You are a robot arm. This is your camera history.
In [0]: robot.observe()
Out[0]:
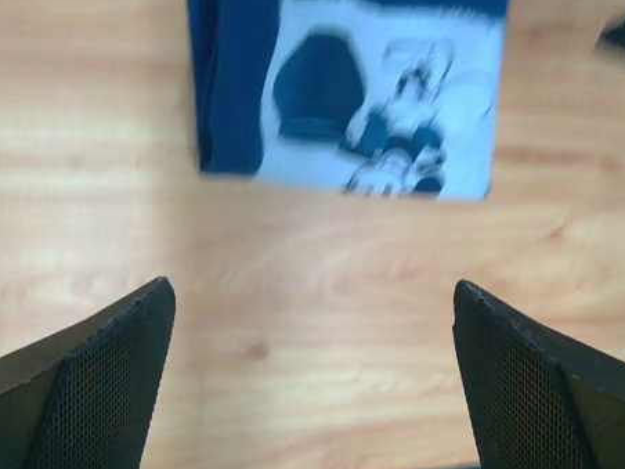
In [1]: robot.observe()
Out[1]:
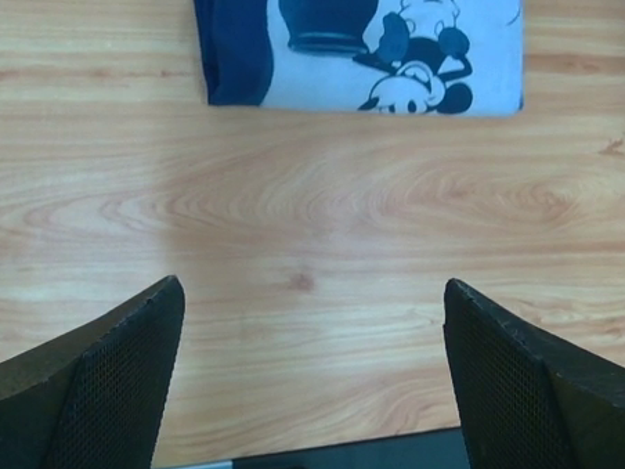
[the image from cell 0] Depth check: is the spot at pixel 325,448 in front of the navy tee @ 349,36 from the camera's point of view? No
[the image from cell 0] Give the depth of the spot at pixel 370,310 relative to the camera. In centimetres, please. 41.5cm
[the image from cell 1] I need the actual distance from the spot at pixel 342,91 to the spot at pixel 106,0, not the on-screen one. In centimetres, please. 15.1cm
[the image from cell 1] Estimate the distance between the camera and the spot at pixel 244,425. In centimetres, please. 36.1cm
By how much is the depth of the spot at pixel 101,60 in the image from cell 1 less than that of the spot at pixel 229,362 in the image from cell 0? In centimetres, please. 7.4cm
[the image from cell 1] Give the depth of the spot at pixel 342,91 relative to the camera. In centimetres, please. 32.2cm
